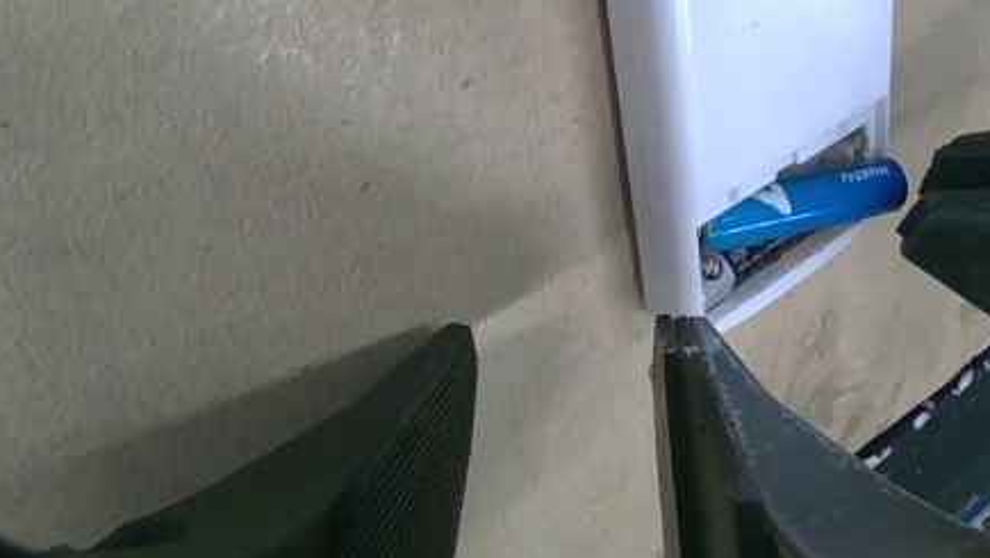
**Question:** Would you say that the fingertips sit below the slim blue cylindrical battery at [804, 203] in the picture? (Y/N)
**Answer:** Y.

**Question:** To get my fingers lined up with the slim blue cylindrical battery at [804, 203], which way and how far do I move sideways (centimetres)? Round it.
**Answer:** I'd say 4cm right.

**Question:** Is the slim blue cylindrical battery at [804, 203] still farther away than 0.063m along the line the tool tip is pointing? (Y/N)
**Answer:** N.

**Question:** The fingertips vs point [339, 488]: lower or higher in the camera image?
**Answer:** The fingertips are higher in the camera image.

